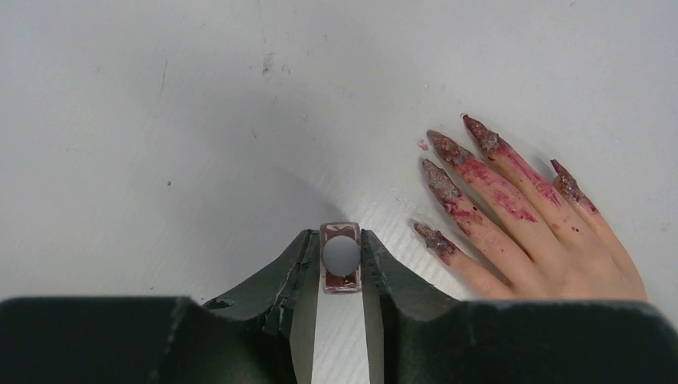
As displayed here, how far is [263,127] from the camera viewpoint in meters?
0.201

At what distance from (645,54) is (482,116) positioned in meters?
0.118

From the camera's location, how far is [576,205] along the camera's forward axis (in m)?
0.198

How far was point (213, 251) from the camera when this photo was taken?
7.84 inches

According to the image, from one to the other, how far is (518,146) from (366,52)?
109 millimetres

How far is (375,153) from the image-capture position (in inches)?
8.12

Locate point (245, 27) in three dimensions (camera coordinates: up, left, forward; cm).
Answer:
(9.7, 5.7, 20.0)

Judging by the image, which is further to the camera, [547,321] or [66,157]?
[66,157]

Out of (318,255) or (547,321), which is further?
(318,255)

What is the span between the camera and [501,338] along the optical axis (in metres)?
0.032

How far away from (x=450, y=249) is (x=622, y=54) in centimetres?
17.2

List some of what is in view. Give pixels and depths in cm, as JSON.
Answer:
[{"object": "white cap", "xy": [341, 256], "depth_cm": 13.2}]

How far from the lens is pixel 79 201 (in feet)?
0.634

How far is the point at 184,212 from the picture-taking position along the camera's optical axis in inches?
7.78

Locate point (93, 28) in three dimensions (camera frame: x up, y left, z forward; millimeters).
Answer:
(94, 141, 194)

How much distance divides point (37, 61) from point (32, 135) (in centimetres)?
4.2

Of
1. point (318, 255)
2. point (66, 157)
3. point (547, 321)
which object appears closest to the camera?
point (547, 321)

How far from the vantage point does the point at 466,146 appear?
0.687ft
